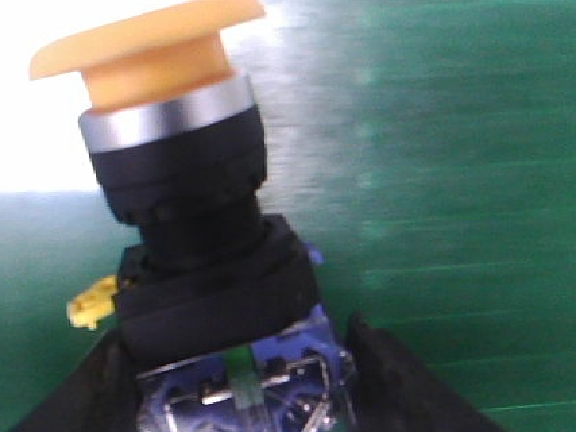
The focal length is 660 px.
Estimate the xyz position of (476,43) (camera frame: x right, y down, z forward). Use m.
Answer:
(0.054, -0.050, 0.197)

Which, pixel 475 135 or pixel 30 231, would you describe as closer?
pixel 30 231

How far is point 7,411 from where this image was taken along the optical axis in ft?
0.59

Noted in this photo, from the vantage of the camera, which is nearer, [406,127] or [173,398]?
[173,398]

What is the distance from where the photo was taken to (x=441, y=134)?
197 millimetres

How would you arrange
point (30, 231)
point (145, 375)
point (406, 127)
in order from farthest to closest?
point (406, 127) > point (30, 231) > point (145, 375)

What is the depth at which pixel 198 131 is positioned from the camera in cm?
10.0

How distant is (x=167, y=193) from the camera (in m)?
0.10

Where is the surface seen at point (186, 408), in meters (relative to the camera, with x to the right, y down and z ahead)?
(-0.017, 0.033, 0.111)

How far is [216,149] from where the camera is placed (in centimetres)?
10.2

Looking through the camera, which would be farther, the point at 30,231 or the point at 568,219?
the point at 568,219

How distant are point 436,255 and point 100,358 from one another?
122 millimetres

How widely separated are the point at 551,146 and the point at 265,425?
134 millimetres

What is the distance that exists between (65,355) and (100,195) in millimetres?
46

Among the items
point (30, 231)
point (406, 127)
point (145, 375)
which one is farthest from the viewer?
point (406, 127)

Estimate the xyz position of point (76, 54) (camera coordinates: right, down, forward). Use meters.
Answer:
(-0.032, -0.024, 0.098)

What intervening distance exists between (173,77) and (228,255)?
3.0 centimetres

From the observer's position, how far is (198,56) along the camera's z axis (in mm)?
102

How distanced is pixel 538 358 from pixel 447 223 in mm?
52

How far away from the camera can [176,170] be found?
10.0cm

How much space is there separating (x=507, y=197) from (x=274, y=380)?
118mm

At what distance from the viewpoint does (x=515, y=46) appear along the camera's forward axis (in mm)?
199

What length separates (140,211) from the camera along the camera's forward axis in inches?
4.07
